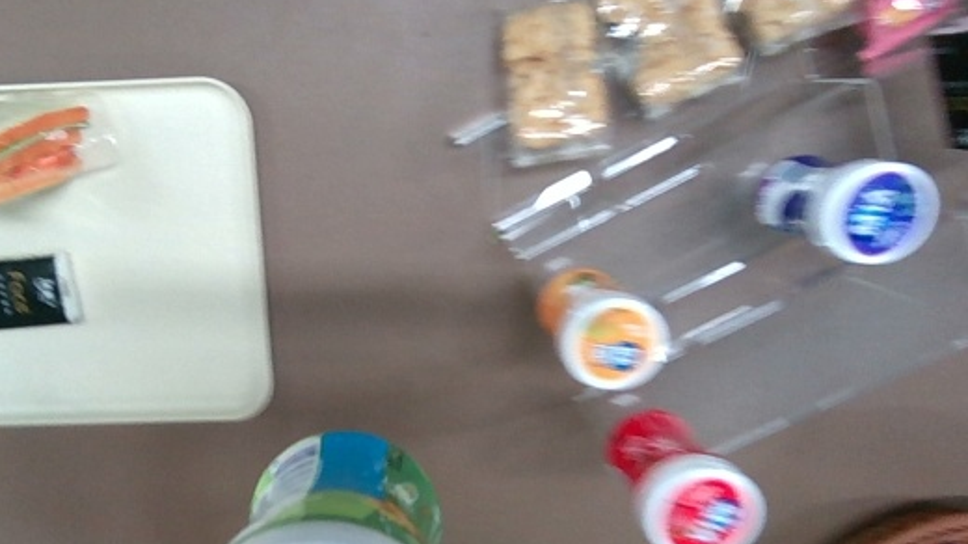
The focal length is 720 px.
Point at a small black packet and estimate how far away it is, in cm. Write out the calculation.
Position in the image: (19, 293)
Opposite edges: (19, 259), (26, 324)
Apparent size = sqrt((26 - 19)**2 + (324 - 259)**2) = 65 px
Actual size ~ 5.0 cm
Distance = focal length * actual size / apparent size = 720 * 5.0 / 65 = 55.4 cm
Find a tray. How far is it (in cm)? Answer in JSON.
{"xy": [159, 231], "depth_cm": 55.4}
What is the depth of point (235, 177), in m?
0.541
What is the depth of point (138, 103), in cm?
52.6
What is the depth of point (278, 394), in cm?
59.4
